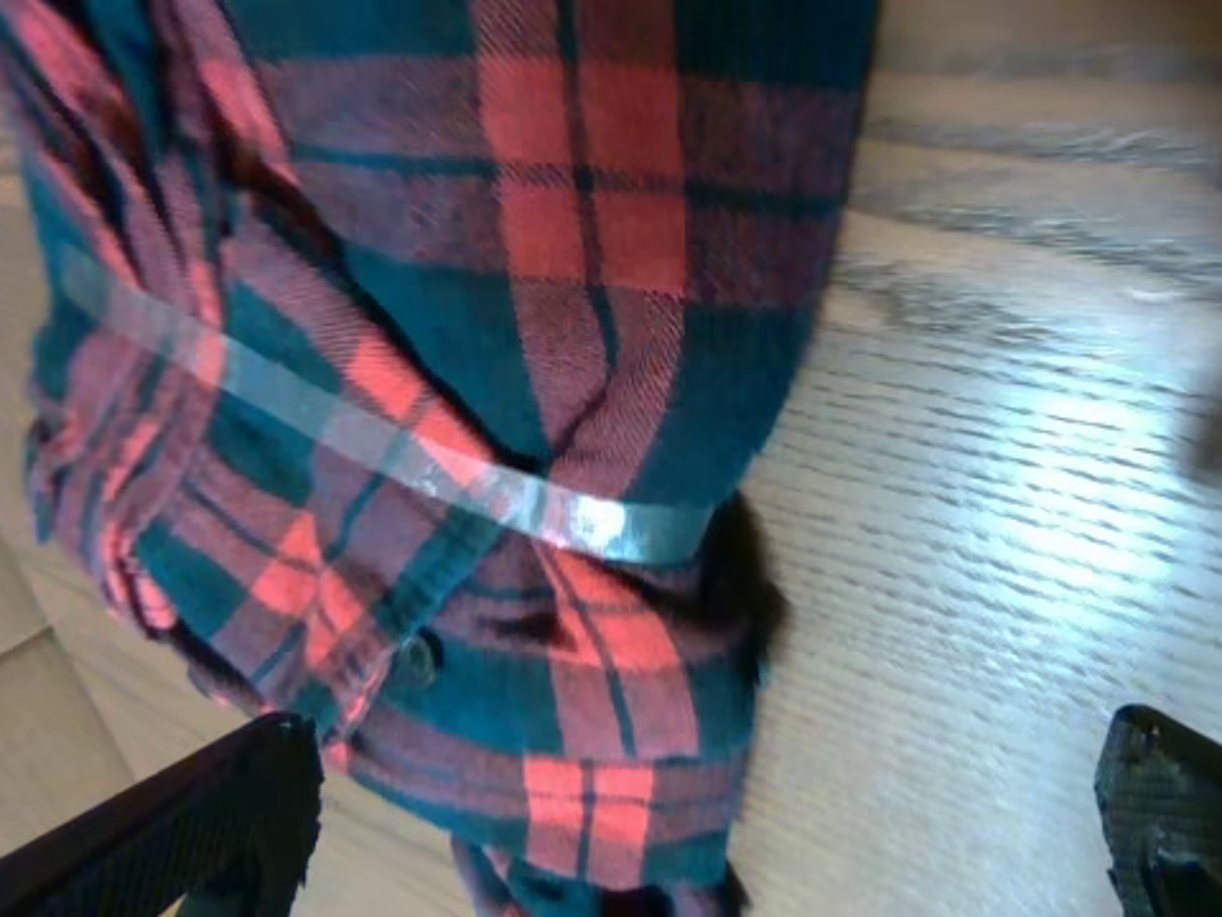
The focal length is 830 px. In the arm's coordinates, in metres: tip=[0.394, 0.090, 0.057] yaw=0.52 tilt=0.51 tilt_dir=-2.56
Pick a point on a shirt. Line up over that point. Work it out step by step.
Shirt: at (484, 202)
Going straight down, the gripper lands at: (871, 499)
Offset right in the picture ≈ -0.052 m
Offset up in the picture ≈ 0.052 m
Picture right, in the arm's axes = (cos(yaw), sin(yaw)) = (cos(0.52), sin(0.52)) = (0.868, 0.497)
Picture up, in the arm's axes = (-sin(yaw), cos(yaw)) = (-0.497, 0.868)
Move = offset right × picture right + offset up × picture up = -0.052 × (0.868, 0.497) + 0.052 × (-0.497, 0.868) = (-0.071, 0.019) m
Goal = tip + move = (0.394, 0.090) + (-0.071, 0.019) = (0.323, 0.109) m
Distance to move = √((-0.071)² + 0.019²) = 0.073 m
Lined up already (within 0.02 m)? 0.073 ≥ 0.02, so no
